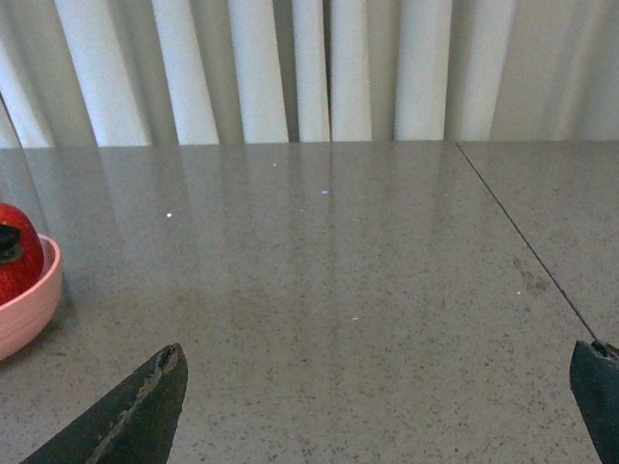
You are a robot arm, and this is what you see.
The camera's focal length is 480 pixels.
The nearer to the camera, of pixel column 261, row 32 and pixel column 295, row 350, is pixel column 295, row 350.
The estimated distance from pixel column 7, row 84 to pixel column 252, row 386 is 657 mm.
Measured from the camera, pixel column 538, row 396 is 287 mm away.
A straight line from pixel column 261, row 32 to pixel column 295, row 350 would be 498 mm long.
The distance between the lens and pixel column 252, row 386 is 303 mm.
Comparing pixel column 7, row 84 with pixel column 413, row 348, the nearer to the camera is pixel column 413, row 348.
